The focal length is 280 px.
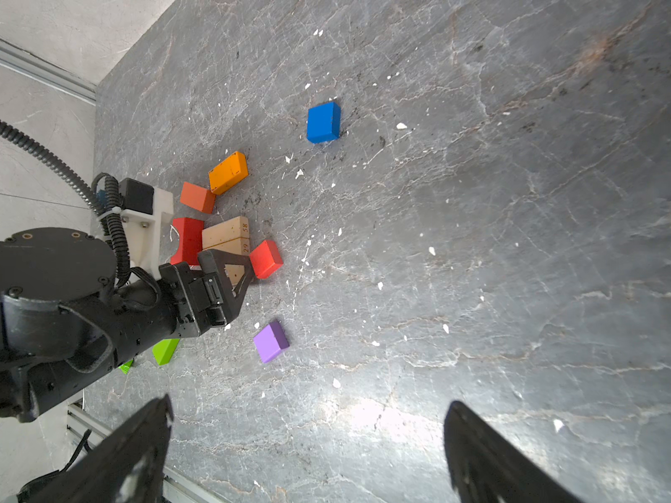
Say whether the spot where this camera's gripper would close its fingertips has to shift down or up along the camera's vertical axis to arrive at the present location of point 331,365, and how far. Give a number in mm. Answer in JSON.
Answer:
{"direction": "down", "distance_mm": 52}

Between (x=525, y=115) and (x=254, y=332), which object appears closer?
(x=525, y=115)

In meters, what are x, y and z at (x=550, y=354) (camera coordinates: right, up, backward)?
(0.136, -0.062, -0.196)

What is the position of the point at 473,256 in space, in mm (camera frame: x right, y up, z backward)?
(100, -4, -220)

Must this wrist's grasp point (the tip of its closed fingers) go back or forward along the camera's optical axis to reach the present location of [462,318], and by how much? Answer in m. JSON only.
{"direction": "forward", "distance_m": 0.127}

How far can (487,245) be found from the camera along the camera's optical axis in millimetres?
216

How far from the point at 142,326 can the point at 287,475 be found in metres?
0.204

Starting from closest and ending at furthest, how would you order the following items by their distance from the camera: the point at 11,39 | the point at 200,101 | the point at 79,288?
1. the point at 79,288
2. the point at 200,101
3. the point at 11,39

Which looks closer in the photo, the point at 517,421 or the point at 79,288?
the point at 79,288

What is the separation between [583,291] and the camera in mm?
191

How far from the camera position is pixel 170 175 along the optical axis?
0.436 m

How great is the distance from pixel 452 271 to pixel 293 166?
18.9cm

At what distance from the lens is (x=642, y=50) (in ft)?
0.613

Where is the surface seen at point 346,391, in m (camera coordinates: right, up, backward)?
(0.008, -0.121, -0.261)

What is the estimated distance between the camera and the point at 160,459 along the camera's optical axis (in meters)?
0.083

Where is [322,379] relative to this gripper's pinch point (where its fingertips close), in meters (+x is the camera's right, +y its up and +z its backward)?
(-0.003, -0.066, -0.180)

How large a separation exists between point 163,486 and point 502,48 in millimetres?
618

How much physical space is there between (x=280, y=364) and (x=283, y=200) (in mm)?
168

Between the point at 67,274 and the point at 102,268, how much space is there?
0.66 inches

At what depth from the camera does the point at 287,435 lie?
0.949 ft

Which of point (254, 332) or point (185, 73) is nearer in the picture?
point (254, 332)

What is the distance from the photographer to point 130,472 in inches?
2.70

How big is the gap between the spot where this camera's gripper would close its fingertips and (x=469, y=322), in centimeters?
16.5

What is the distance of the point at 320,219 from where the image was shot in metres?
0.287

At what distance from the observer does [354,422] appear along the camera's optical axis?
0.839 feet

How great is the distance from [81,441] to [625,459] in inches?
31.28

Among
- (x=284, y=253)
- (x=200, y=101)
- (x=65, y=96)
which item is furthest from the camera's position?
(x=65, y=96)
